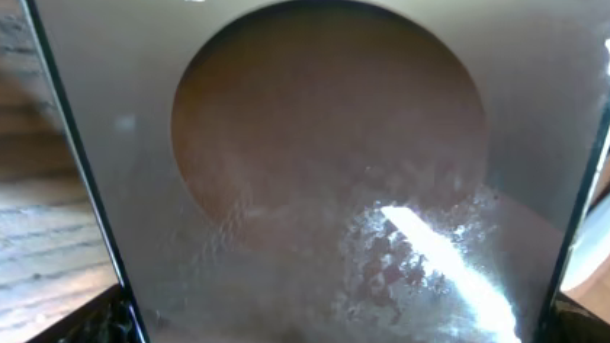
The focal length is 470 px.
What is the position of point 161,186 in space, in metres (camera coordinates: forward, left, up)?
(0.076, 0.022, -0.002)

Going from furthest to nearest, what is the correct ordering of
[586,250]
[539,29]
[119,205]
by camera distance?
[586,250] > [119,205] > [539,29]

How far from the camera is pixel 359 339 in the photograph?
8.8cm

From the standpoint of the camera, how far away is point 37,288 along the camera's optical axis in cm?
11.1

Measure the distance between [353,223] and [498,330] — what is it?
34 mm

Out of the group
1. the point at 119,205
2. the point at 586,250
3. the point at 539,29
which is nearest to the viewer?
the point at 539,29

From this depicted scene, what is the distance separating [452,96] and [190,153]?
0.040 m

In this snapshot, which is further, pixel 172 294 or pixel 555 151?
pixel 172 294

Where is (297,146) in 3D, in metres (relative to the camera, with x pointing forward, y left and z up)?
(0.071, 0.001, 0.004)

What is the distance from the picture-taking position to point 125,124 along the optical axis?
2.84 inches

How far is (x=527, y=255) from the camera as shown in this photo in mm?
76

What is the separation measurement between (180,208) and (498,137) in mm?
50

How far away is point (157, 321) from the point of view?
91 mm

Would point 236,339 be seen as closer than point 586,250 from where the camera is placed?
Yes

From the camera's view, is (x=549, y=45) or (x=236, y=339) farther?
(x=236, y=339)

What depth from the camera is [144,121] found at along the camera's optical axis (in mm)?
72

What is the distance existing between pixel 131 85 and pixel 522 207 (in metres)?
0.062

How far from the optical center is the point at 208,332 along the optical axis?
3.58 inches

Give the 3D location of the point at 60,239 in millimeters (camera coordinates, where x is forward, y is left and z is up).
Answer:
(106, 52, -14)

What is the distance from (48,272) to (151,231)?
0.147 feet

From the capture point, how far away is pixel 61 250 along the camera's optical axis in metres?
0.108

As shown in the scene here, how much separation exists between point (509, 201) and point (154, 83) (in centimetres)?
5.6

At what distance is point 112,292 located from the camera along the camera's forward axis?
89 millimetres
